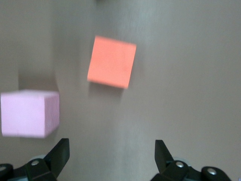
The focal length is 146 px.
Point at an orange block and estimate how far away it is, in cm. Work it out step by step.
Position in the image: (111, 61)
Opposite edges: (91, 58), (132, 67)
Size in the image = sqrt((132 - 91)^2 + (67 - 58)^2) = 42 px
True size: about 5.9 cm
Depth = focal length * true size / size in the image = 146 * 5.9 / 42 = 20.5 cm
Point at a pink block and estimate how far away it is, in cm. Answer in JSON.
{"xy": [30, 113], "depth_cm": 21.0}
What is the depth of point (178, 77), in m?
0.274
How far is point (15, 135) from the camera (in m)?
0.275
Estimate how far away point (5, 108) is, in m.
0.208
